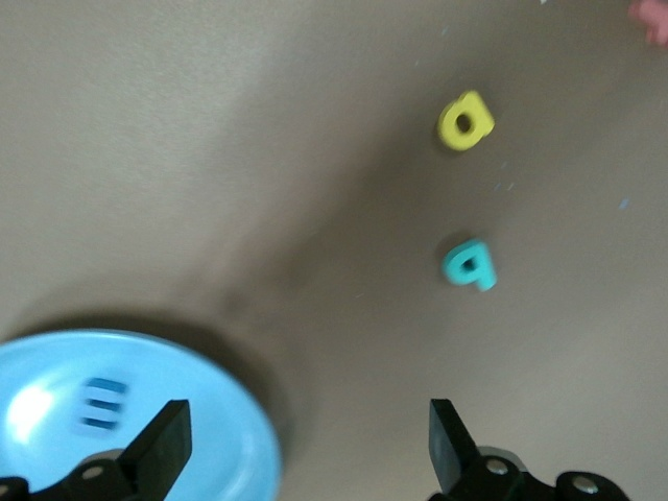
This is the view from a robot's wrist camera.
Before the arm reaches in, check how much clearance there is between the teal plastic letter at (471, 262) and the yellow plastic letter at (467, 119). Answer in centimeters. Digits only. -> 5.3
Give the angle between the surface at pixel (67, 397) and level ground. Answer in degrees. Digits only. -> 2
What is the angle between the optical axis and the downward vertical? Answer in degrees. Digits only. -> 20
